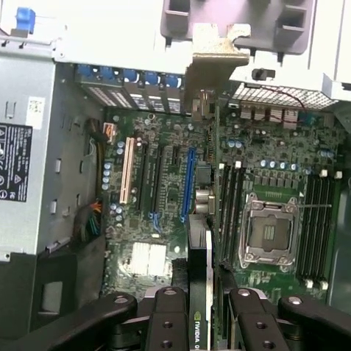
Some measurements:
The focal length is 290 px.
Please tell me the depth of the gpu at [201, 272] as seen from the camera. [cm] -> 13.3 centimeters
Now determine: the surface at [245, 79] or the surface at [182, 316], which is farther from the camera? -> The surface at [245, 79]
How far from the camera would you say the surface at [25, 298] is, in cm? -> 24.8 centimeters
